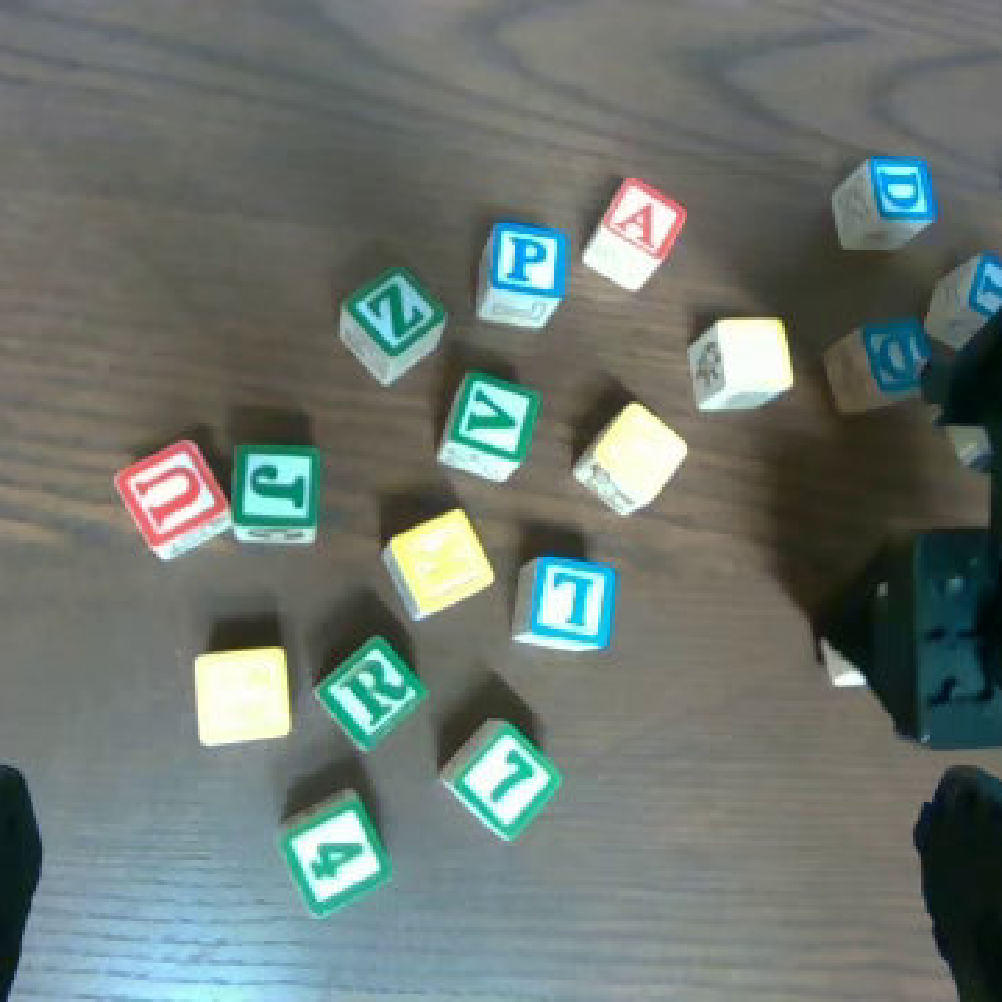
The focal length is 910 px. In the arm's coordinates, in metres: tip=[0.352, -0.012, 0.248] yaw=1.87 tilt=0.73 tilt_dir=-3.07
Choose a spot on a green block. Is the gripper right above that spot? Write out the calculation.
Green block: at (368, 694)
Spot straight below the gripper: (331, 753)
Gap right in the picture ≈ 0.011 m
Gap up in the picture ≈ 0.021 m
Picture right, in the arm's axes = (cos(yaw), sin(yaw)) = (cos(1.87), sin(1.87)) = (-0.295, 0.956)
Picture up, in the arm's axes = (-sin(yaw), cos(yaw)) = (-0.956, -0.295)
Move = gap right · picture right + gap up · picture up = 0.011 · (-0.295, 0.956) + 0.021 · (-0.956, -0.295) = (-0.023, 0.004) m
Target = tip + move = (0.352, -0.012) + (-0.023, 0.004) = (0.329, -0.008) m
Distance to move = √((-0.023)² + 0.004²) = 0.023 m
Lined up (within 0.02 m)? 0.023 ≥ 0.02, so no
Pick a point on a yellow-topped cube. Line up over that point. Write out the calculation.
Yellow-topped cube: at (438, 560)
Spot straight below the gripper: (331, 753)
Gap right in the picture ≈ 0.034 m
Gap up in the picture ≈ 0.069 m
Picture right, in the arm's axes = (cos(yaw), sin(yaw)) = (cos(1.87), sin(1.87)) = (-0.295, 0.956)
Picture up, in the arm's axes = (-sin(yaw), cos(yaw)) = (-0.956, -0.295)
Move = gap right · picture right + gap up · picture up = 0.034 · (-0.295, 0.956) + 0.069 · (-0.956, -0.295) = (-0.076, 0.012) m
Target = tip + move = (0.352, -0.012) + (-0.076, 0.012) = (0.276, 0.000) m
Distance to move = √((-0.076)² + 0.012²) = 0.077 m
Lined up already (within 0.02 m)? 0.077 ≥ 0.02, so no
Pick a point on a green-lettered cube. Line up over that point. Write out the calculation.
Green-lettered cube: at (505, 780)
Spot straight below the gripper: (331, 753)
Gap right in the picture ≈ 0.059 m
Gap up in the picture ≈ -0.008 m
Picture right, in the arm's axes = (cos(yaw), sin(yaw)) = (cos(1.87), sin(1.87)) = (-0.295, 0.956)
Picture up, in the arm's axes = (-sin(yaw), cos(yaw)) = (-0.956, -0.295)
Move = gap right · picture right + gap up · picture up = 0.059 · (-0.295, 0.956) + (-0.008) · (-0.956, -0.295) = (-0.010, 0.059) m
Target = tip + move = (0.352, -0.012) + (-0.010, 0.059) = (0.342, 0.047) m
Distance to move = √((-0.010)² + 0.059²) = 0.060 m
Lined up already (within 0.02 m)? 0.060 ≥ 0.02, so no
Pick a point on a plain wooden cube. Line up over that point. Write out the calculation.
Plain wooden cube: at (738, 360)
Spot straight below the gripper: (331, 753)
Gap right in the picture ≈ 0.156 m
Gap up in the picture ≈ 0.157 m
Picture right, in the arm's axes = (cos(yaw), sin(yaw)) = (cos(1.87), sin(1.87)) = (-0.295, 0.956)
Picture up, in the arm's axes = (-sin(yaw), cos(yaw)) = (-0.956, -0.295)
Move = gap right · picture right + gap up · picture up = 0.156 · (-0.295, 0.956) + 0.157 · (-0.956, -0.295) = (-0.196, 0.103) m
Target = tip + move = (0.352, -0.012) + (-0.196, 0.103) = (0.156, 0.091) m
Distance to move = √((-0.196)² + 0.103²) = 0.221 m
Lined up already (within 0.02 m)? 0.221 ≥ 0.02, so no
